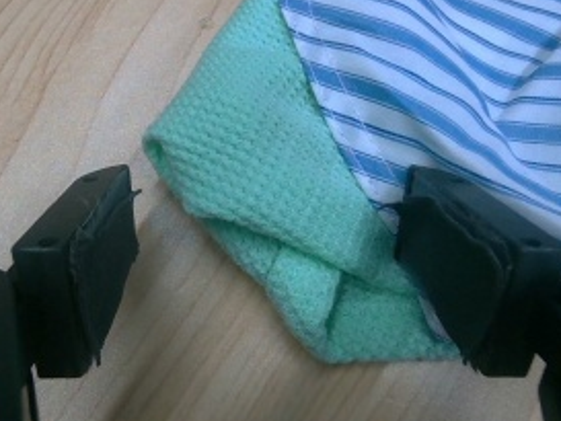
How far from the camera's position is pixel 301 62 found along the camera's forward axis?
0.319 feet

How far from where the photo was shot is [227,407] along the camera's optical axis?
3.70 inches

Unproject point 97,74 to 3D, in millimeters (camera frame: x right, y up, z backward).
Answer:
(-51, 38, -119)

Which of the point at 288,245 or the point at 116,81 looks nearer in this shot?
the point at 288,245

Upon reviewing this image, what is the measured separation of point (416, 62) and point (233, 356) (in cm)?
7.4

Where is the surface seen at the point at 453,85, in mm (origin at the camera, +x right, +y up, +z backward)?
(36, 26, -97)

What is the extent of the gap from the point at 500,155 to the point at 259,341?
63 millimetres

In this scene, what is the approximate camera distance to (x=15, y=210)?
102 millimetres

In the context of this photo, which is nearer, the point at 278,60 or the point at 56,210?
the point at 56,210

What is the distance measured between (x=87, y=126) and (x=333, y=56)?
65mm

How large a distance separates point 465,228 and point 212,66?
59 mm

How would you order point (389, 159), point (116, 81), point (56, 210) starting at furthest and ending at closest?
point (116, 81) → point (389, 159) → point (56, 210)

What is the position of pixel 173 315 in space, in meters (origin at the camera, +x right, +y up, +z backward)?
(-0.024, -0.024, -0.099)

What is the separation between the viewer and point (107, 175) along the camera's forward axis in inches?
3.35

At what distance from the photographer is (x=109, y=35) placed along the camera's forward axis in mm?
125

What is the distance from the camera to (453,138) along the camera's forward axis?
0.090m

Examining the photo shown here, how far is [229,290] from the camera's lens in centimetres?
10.3

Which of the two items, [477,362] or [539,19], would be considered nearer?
[477,362]

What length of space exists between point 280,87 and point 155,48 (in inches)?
2.03

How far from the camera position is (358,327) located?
0.097 meters

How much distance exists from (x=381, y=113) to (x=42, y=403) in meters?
0.092

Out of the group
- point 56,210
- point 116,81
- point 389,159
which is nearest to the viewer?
point 56,210

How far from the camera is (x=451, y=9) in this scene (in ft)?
0.366
